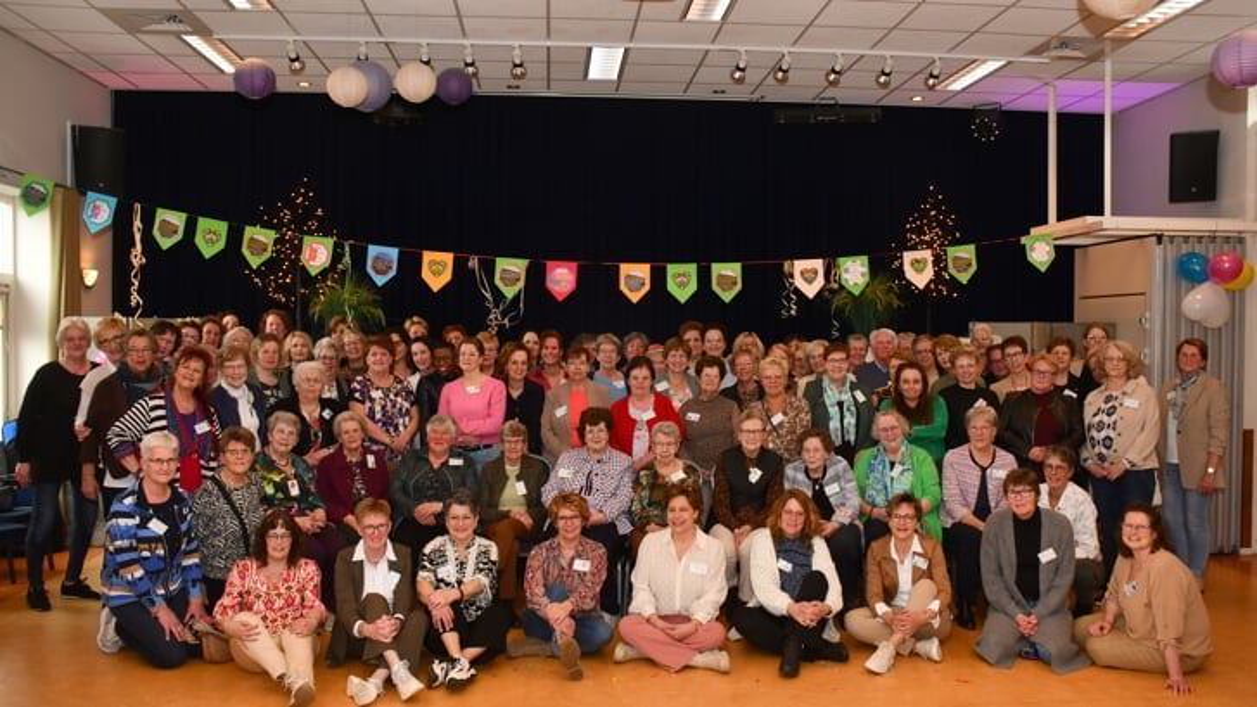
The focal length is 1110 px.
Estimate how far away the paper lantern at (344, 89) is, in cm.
736.7
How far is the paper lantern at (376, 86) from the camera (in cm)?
758.6
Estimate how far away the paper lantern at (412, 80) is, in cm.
740.2
